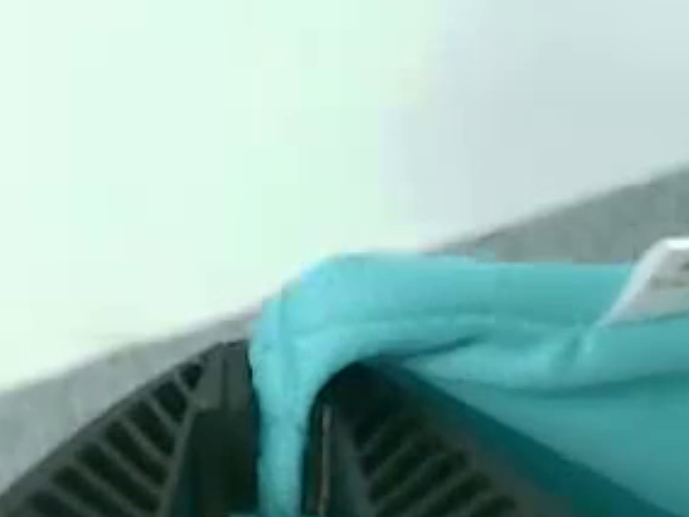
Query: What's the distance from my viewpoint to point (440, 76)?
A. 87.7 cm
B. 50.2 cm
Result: B
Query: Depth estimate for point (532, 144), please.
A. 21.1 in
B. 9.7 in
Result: A
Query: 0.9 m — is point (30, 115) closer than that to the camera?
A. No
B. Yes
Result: B
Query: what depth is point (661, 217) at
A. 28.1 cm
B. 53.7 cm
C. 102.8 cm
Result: B
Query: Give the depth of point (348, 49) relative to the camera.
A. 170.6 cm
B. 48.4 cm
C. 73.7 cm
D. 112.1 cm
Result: B
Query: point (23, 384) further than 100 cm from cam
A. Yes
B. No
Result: B
